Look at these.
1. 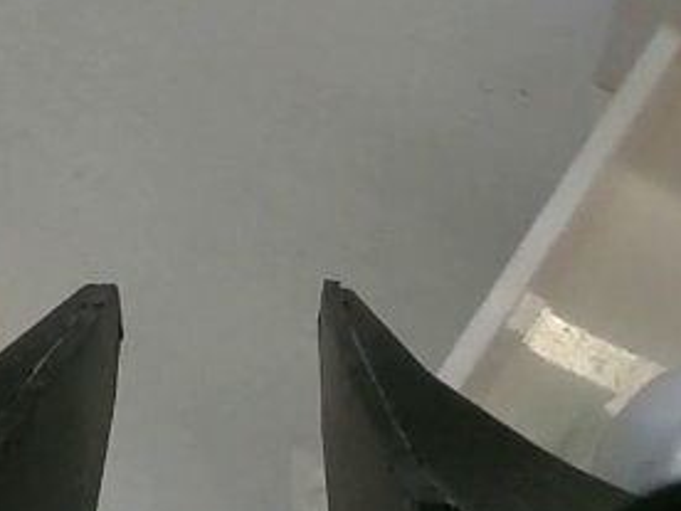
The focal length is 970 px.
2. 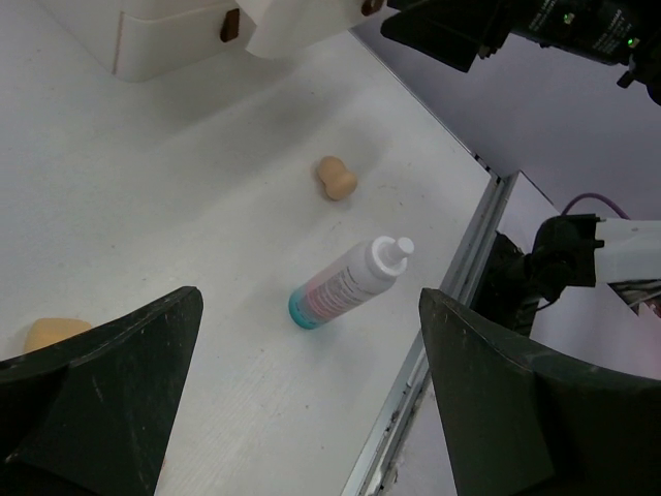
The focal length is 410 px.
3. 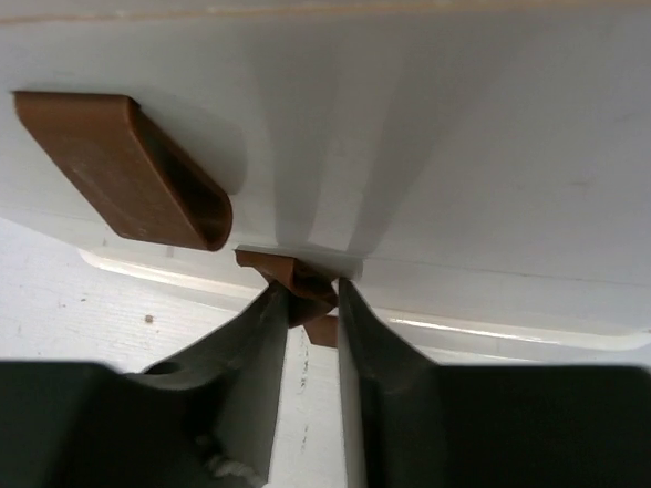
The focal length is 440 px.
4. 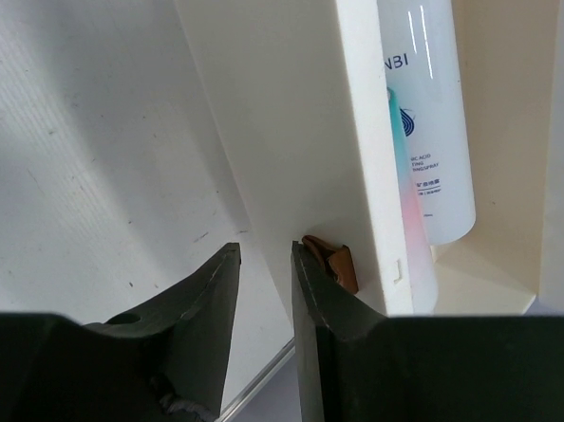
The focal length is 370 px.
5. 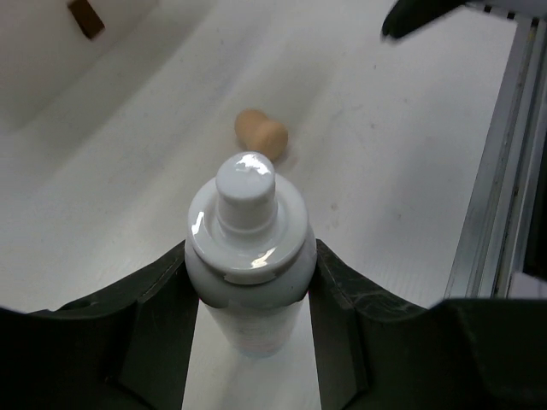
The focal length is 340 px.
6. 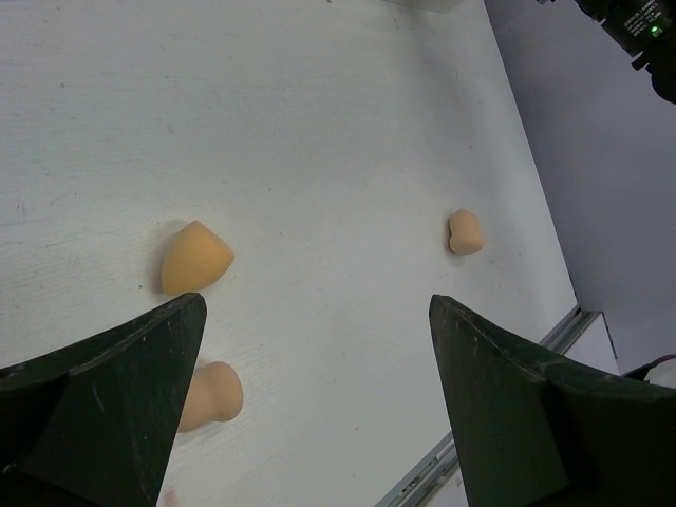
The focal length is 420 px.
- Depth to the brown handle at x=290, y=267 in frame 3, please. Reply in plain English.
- The camera is 125 mm from the brown handle at x=290, y=267 in frame 3.
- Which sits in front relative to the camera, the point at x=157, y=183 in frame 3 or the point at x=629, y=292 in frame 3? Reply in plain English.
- The point at x=157, y=183 in frame 3 sits closer.
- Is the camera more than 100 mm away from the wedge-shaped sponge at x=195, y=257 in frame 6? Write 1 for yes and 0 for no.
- 1
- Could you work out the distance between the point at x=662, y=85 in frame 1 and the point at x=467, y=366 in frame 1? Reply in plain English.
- I'd say 71 mm.
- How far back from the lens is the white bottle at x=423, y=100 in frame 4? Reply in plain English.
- The white bottle at x=423, y=100 in frame 4 sits about 191 mm away.
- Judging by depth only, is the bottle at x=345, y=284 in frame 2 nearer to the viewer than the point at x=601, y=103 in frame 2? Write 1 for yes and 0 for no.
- 1
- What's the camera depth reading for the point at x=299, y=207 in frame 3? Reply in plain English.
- Roughly 88 mm.
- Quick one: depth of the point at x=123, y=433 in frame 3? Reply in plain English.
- Roughly 42 mm from the viewpoint.
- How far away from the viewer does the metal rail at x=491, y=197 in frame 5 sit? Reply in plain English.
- Around 300 mm.
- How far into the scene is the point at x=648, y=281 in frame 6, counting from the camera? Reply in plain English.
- Close to 695 mm.
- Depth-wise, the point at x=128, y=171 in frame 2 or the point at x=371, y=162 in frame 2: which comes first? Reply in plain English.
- Should be the point at x=128, y=171 in frame 2.
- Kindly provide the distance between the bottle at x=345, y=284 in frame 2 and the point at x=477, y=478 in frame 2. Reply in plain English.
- Estimated: 235 mm.
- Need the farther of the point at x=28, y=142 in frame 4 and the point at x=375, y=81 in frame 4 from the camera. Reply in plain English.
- The point at x=28, y=142 in frame 4.
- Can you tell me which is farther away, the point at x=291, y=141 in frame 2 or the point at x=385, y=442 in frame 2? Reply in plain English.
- The point at x=291, y=141 in frame 2.
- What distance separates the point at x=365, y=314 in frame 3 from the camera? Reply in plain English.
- About 109 mm.
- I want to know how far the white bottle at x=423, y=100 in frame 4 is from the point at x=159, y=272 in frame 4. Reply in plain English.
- Straight line: 239 mm.
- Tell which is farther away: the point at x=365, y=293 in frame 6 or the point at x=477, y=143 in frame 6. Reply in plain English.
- The point at x=477, y=143 in frame 6 is the farther one.
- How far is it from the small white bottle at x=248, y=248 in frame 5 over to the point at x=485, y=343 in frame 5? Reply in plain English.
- approx 68 mm
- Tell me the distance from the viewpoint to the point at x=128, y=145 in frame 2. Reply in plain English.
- Estimated at 391 mm.
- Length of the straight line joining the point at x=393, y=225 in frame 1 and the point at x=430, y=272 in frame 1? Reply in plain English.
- Roughly 26 mm.
